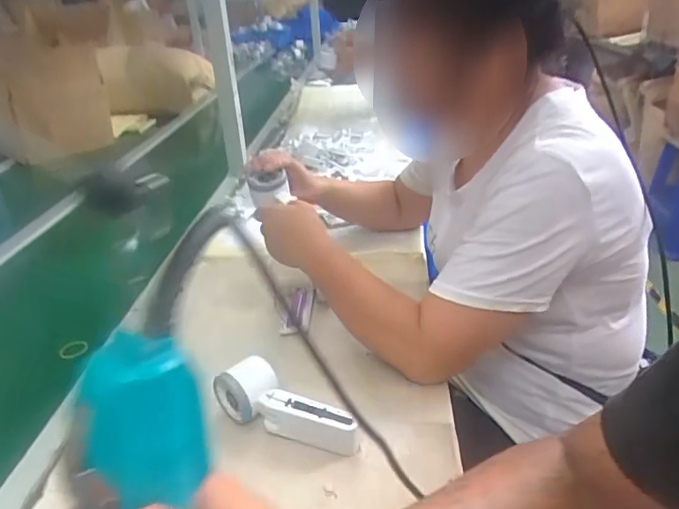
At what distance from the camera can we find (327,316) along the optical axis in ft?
2.499

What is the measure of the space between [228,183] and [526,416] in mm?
900

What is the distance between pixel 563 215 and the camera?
554 millimetres

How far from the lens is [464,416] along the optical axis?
2.426ft

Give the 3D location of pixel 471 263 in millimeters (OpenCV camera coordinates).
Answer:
(144, 10, 582)

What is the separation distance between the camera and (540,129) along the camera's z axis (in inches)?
23.22

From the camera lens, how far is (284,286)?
2.557 feet

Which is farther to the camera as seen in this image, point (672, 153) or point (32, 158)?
point (672, 153)

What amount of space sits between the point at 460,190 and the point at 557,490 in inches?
16.86

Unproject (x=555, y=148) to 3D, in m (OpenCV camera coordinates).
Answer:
(0.229, -0.113, 0.566)

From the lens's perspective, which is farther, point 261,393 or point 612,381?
point 612,381

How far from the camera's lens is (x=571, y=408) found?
0.715 m

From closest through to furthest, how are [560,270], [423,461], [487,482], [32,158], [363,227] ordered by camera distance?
[487,482] < [423,461] < [560,270] < [363,227] < [32,158]

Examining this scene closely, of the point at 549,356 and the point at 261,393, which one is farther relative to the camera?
the point at 549,356

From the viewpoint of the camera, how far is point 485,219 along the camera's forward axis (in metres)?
0.587

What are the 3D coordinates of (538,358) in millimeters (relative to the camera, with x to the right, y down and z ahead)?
(263, 138, 703)

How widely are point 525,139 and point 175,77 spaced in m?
1.627

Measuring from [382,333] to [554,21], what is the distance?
0.412m

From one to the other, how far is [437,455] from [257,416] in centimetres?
19.6

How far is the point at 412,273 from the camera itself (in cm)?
88.9

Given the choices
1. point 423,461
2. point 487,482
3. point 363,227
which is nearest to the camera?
point 487,482

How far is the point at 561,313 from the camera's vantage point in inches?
25.92
